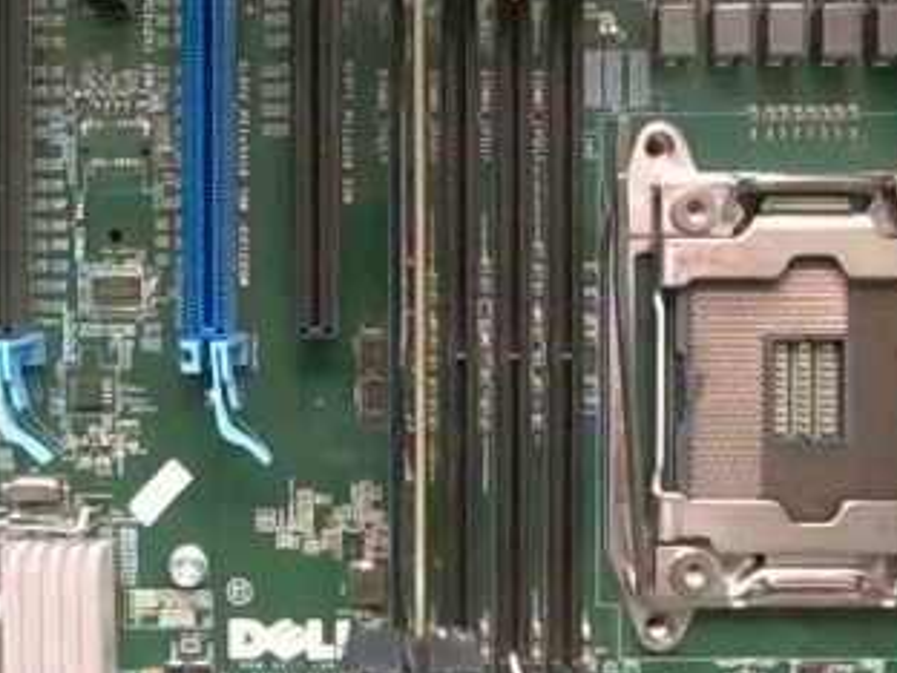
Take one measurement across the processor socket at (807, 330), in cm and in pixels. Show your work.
Physical span ≈ 8.3 cm
Endpoints: (807, 176), (807, 605)
Span in pixels = 605 - 176 = 429 px
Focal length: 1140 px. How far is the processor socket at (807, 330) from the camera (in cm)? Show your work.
Depth = focal length · physical span / span in pixels = 1140 · 8.3 / 429 = 22.1 cm
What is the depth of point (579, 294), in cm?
21.9
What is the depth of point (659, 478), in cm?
21.8
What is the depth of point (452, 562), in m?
0.221
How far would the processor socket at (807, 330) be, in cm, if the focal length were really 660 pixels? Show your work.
Depth = focal length · physical span / span in pixels = 660 · 8.3 / 429 = 12.8 cm
